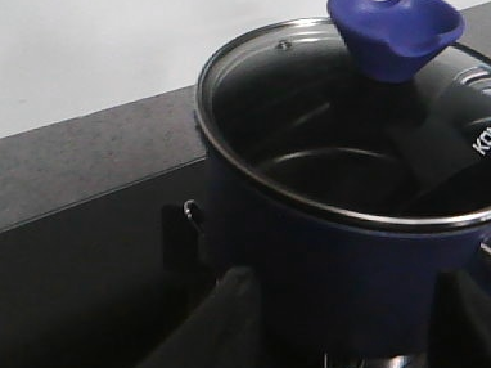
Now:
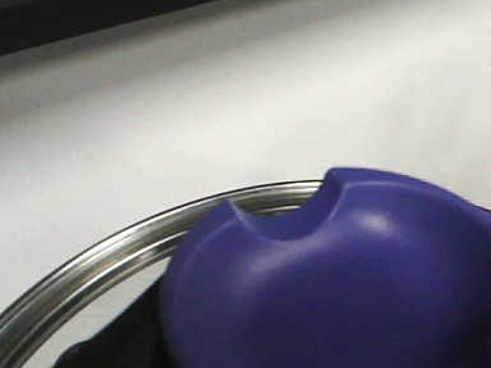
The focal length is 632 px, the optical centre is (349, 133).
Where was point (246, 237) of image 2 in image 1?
moved
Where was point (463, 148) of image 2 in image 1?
out of view
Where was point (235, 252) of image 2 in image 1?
moved
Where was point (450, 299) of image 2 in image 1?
moved
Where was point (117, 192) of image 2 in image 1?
out of view
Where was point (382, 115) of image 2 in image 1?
out of view
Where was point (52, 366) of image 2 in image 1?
on the gripper
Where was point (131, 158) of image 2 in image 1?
out of view
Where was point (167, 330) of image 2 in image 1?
on the gripper
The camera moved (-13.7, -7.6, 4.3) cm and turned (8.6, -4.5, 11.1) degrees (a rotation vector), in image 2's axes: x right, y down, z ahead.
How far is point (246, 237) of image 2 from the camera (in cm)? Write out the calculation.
Same point in image 1: it moved, so can't triangulate
Depth by eye ≈ 11.5 cm
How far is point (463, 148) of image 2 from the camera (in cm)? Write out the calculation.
Same point in image 1: out of view, so can't triangulate
Depth by eye ≈ 51.7 cm
